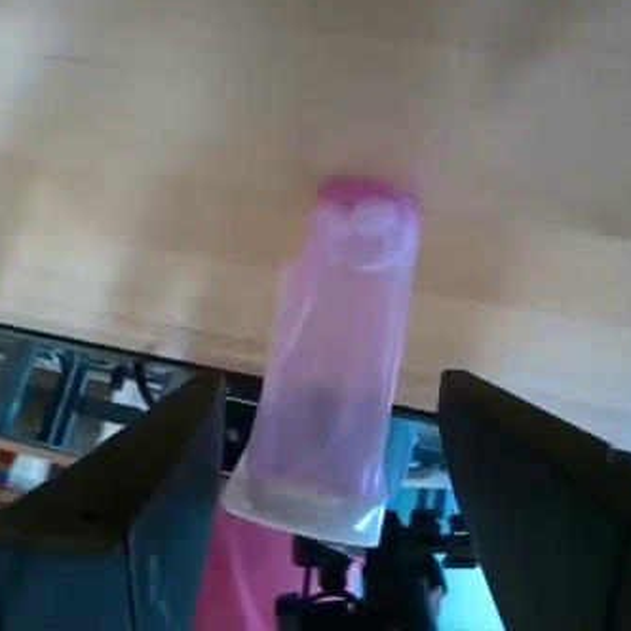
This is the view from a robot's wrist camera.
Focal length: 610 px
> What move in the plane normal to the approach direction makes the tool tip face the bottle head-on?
Approximately 0.1 centimetres left and 0.4 centimetres up.
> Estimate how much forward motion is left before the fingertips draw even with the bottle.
Around 0.7 centimetres forward.
